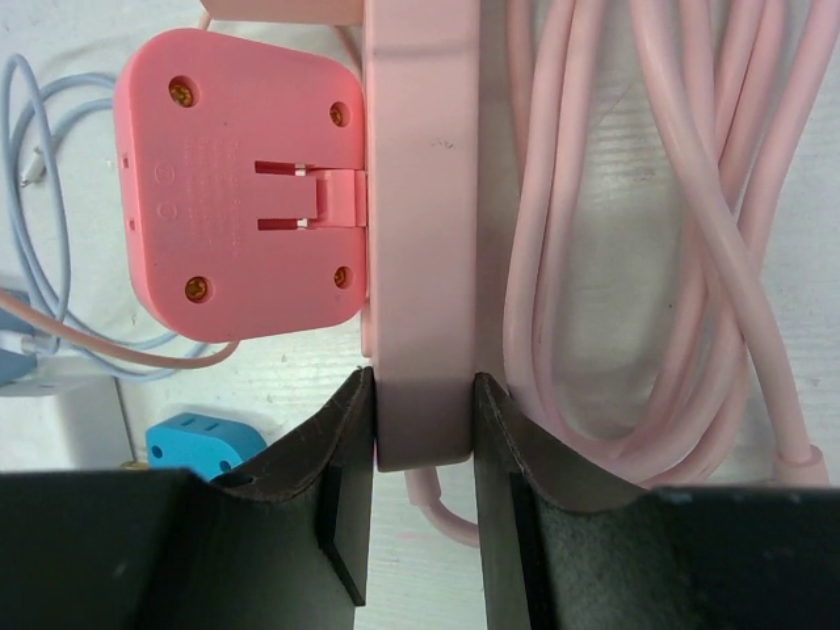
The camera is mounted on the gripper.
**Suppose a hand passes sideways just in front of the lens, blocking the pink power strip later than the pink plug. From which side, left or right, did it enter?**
Left.

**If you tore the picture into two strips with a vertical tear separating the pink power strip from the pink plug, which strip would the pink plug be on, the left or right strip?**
Left.

